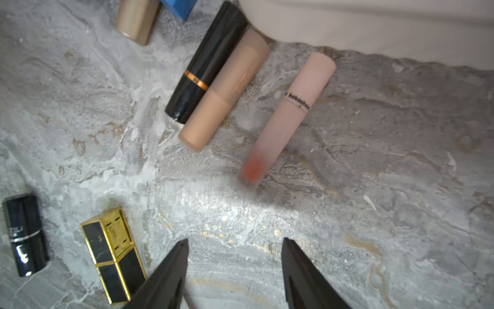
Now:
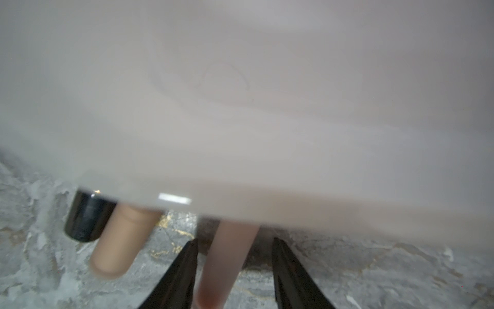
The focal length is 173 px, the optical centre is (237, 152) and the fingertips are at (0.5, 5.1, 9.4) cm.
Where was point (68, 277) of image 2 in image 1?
[148, 164]
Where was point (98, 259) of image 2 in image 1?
[186, 134]
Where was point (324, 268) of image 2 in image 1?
[347, 170]
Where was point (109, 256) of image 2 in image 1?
[193, 133]
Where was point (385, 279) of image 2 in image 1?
[397, 182]
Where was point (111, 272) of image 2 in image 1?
[194, 145]
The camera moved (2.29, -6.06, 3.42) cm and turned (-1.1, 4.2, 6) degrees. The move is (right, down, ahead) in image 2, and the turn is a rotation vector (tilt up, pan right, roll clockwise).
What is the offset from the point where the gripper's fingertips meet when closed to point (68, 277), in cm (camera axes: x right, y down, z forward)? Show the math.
Match in image 1: (148, 164)
Lens distortion: small
With the camera's turn undone = (148, 164) rotated by (1.1, -4.2, -6) degrees = (133, 171)
Shift in y = 171 - 277 = -106 px
Pixels from centre = 171 - 152 = 19 px
Depth = (focal length * move down - pixels from centre * move ahead) / shift = (173 * (-6.06) - 19 * 3.42) / (-106) = (-1048.38 - 64.98) / (-106) = -1113.36 / (-106) = 10.5 cm
Right of the camera ~ -10.3 cm
Down from the camera ~ 7.1 cm
From the fingertips = (right, down, depth) - fingertips = (-10.3, 7.1, 10.5) - (0.5, 5.1, 9.4) = (-10.8, 2.0, 1.1) cm
Would the fingertips close on that exact spot? no
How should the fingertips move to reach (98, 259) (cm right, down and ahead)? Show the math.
Match in image 1: (186, 134)
Lens distortion: small
With the camera's turn undone = (186, 134) rotated by (1.1, -4.2, -6) degrees = (170, 136)
Shift in y = 136 - 259 = -123 px
Pixels from centre = 136 - 152 = -16 px
Depth = (focal length * move down - pixels from centre * move ahead) / shift = (173 * (-6.06) - (-16) * 3.42) / (-123) = (-1048.38 - (-54.72)) / (-123) = -993.66 / (-123) = 8.1 cm
Right of the camera ~ -6.5 cm
Down from the camera ~ 4.7 cm
From the fingertips = (right, down, depth) - fingertips = (-6.5, 4.7, 8.1) - (0.5, 5.1, 9.4) = (-7.0, -0.4, -1.3) cm
Would the fingertips close on that exact spot? no
